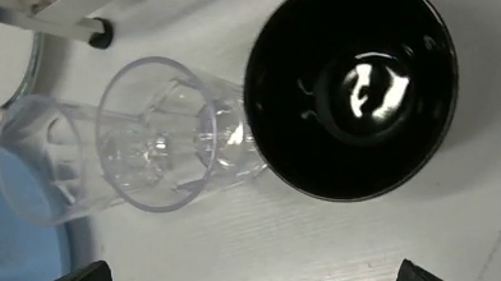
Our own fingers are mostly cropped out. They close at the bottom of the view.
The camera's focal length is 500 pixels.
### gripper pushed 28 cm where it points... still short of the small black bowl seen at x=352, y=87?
nope

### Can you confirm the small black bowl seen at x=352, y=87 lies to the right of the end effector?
yep

